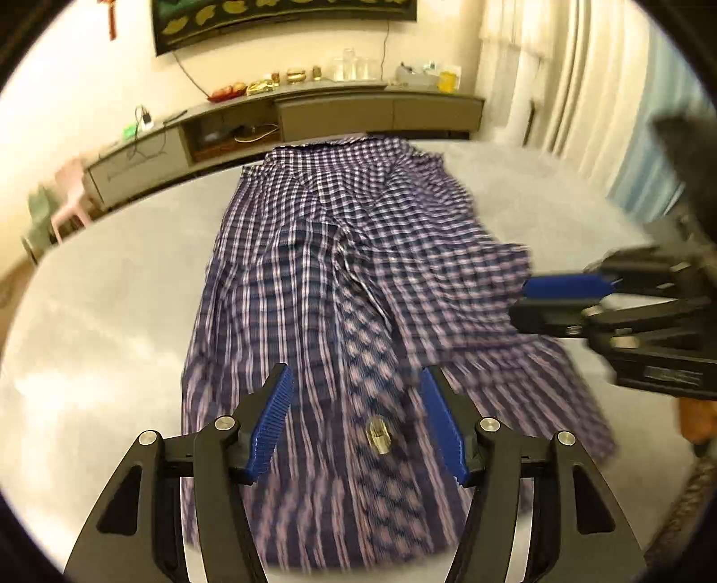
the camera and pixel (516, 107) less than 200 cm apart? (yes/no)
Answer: Yes.
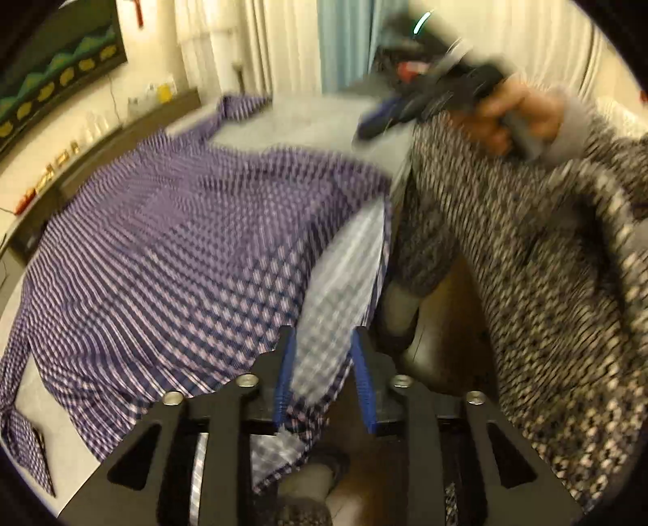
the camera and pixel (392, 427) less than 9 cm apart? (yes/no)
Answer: Yes.
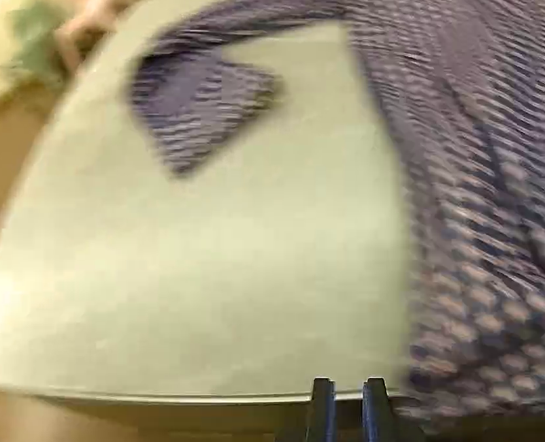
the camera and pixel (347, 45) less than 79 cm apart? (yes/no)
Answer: Yes.
